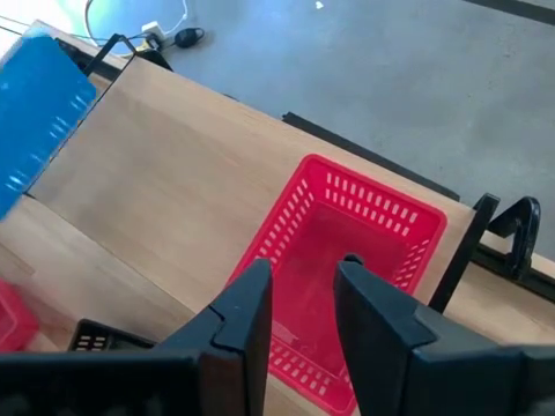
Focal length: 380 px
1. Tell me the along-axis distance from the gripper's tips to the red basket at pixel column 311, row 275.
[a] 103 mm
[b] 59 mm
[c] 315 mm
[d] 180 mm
d
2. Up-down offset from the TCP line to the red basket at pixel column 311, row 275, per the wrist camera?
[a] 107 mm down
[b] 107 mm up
a
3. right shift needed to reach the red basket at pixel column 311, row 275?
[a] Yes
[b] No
a
